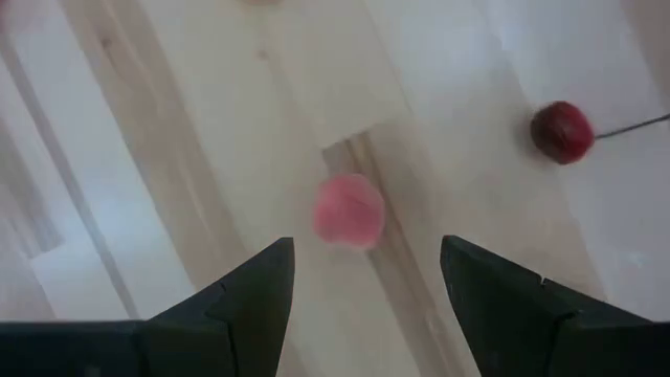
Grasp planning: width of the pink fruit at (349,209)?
Best guess: 1.2 in.
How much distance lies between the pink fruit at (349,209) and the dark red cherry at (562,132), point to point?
My estimate is 3.3 in.
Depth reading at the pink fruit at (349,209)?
Around 5.3 in.
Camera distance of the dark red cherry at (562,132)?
Maybe 4.8 in.
